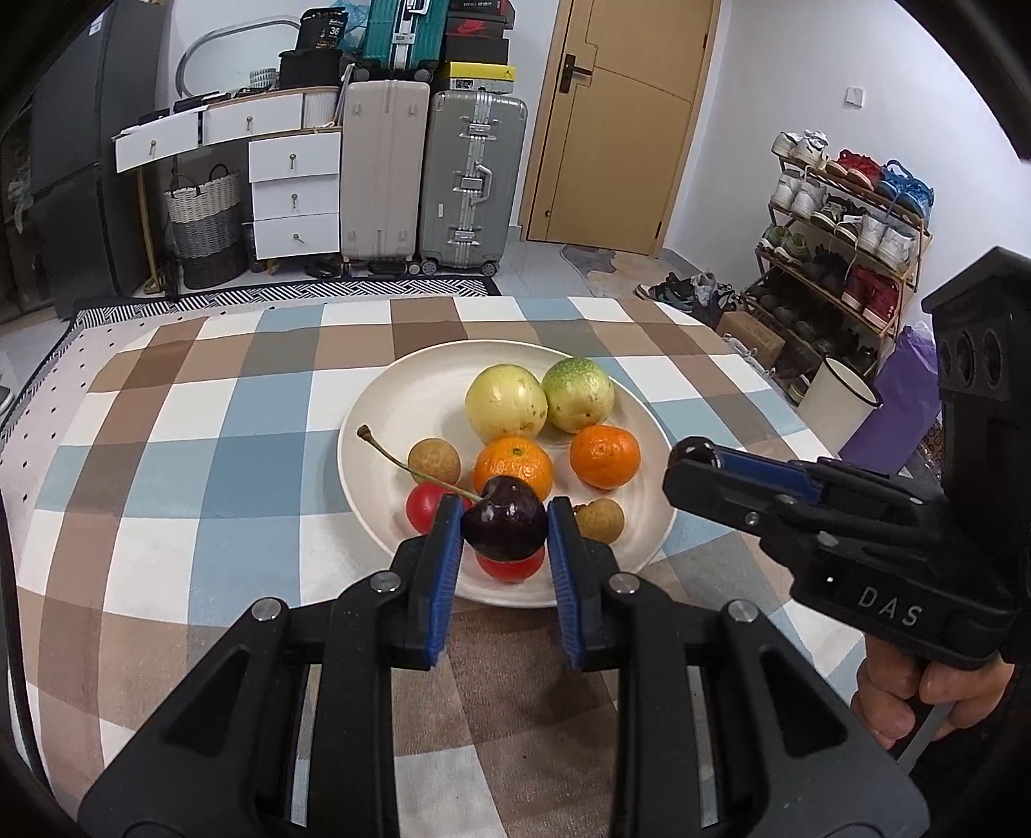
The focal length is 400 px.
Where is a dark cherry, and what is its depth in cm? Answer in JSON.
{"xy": [506, 528], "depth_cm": 12.4}
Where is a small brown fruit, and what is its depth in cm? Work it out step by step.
Pixel: (435, 457)
Edge pixels: (412, 448), (460, 468)
Apparent size = sqrt((460 - 412)^2 + (468 - 448)^2) = 52 px
True size ≈ 3.2 cm
Distance from the camera = focal length * true size / apparent size = 400 * 3.2 / 52 = 24.6 cm
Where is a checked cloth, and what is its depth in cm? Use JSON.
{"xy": [187, 496], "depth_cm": 20.5}
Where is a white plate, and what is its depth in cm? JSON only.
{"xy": [417, 399], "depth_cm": 30.1}
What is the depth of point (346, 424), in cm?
24.2
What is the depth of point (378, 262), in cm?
153.9
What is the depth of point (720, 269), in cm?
230.6
